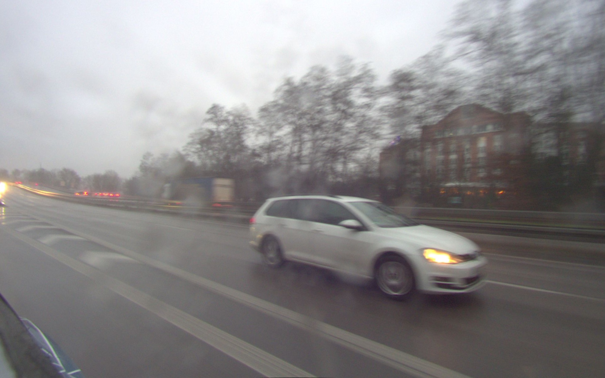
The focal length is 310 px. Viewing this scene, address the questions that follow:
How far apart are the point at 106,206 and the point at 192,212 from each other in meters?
22.7

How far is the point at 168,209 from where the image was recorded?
2524 cm

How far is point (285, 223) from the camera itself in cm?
593

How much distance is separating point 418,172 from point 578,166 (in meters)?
14.7

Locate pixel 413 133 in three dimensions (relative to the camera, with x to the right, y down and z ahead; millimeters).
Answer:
(13450, -6172, 36653)

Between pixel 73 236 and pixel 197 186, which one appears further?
pixel 197 186

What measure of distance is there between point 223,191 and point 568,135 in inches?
1365

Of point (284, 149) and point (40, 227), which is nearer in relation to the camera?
point (40, 227)

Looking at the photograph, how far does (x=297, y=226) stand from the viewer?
5.75 m

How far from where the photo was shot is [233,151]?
168ft

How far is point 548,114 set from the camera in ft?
89.4

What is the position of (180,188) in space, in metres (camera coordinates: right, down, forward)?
(-17.37, 0.02, 46.35)

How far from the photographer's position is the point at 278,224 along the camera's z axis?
6.09 meters

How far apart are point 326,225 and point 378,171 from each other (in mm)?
34713

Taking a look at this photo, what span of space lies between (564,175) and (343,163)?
20128 mm

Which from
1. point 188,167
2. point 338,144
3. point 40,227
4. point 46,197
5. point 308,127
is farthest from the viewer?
point 188,167

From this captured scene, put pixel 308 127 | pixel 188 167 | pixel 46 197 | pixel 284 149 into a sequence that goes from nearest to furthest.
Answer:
pixel 46 197, pixel 308 127, pixel 284 149, pixel 188 167

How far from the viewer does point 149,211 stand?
2877cm

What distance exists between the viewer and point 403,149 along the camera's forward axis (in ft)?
114

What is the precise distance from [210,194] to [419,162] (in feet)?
81.6

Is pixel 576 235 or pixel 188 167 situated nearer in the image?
pixel 576 235

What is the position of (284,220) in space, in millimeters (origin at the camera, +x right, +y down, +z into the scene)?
(-262, 607, 5959)

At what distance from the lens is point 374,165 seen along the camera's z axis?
128 ft
